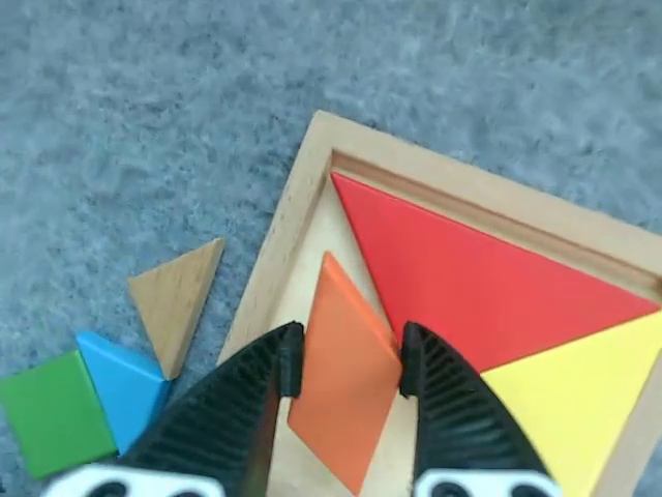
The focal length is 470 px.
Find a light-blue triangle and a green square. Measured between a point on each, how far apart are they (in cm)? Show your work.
Light-blue triangle: pixel (131, 387), depth: about 14.6 cm
Green square: pixel (56, 414), depth: about 15.0 cm
Gap across the image: about 2.8 cm
Depth gap = 15.0 - 14.6 = 0.4 cm
Straight-line distance = sqrt(gap across the image^2 + depth gap^2) = sqrt(2.8^2 + 0.4^2) = 2.8 cm
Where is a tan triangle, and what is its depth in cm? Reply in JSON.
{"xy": [169, 294], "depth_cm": 14.2}
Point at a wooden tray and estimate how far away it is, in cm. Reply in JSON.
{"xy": [614, 251], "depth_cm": 12.1}
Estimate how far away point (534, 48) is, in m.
0.131
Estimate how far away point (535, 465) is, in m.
0.078
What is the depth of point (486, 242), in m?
0.126
